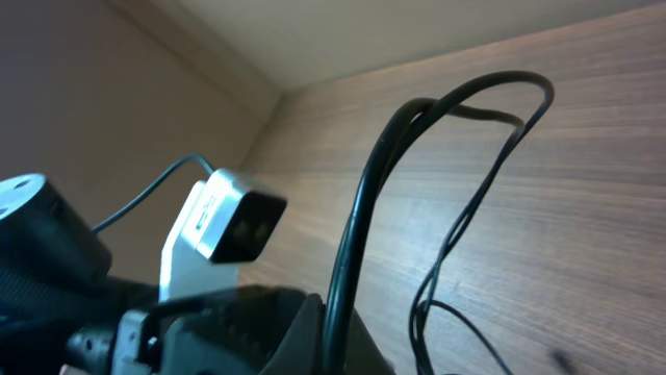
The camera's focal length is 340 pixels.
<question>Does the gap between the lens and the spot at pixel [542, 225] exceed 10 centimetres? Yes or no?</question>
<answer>yes</answer>
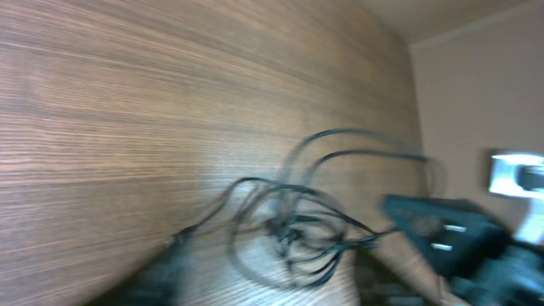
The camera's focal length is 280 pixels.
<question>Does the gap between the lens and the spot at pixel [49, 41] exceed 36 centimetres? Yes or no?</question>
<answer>no</answer>
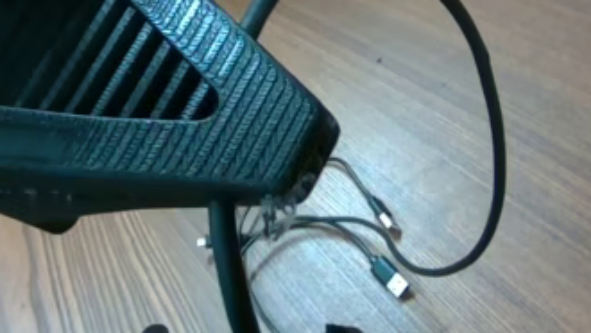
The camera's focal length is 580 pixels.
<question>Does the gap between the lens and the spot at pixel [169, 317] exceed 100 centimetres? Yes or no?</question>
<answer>no</answer>
